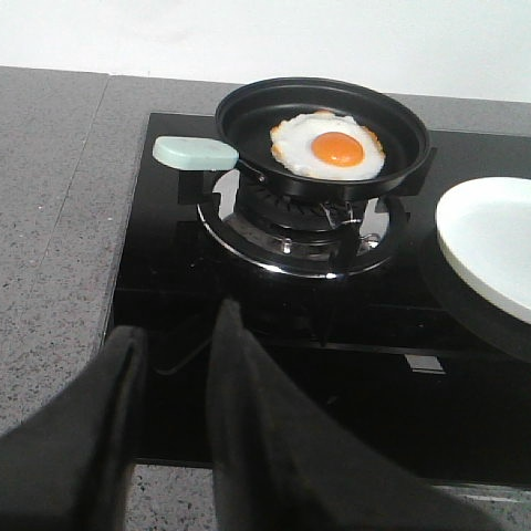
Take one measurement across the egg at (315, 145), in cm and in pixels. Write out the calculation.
Physical span ≈ 8.7 cm
Edge pixels: (272, 145), (381, 145)
Span in the image = 381 - 272 = 109 px
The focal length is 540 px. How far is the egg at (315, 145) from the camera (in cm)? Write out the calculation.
Depth = focal length × physical span / span in the image = 540 × 8.7 / 109 = 43.1 cm
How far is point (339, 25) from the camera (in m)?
0.64
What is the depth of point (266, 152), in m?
0.44
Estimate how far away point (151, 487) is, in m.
0.29
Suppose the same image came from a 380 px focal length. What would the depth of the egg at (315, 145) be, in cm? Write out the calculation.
Depth = focal length × physical span / span in the image = 380 × 8.7 / 109 = 30.3 cm
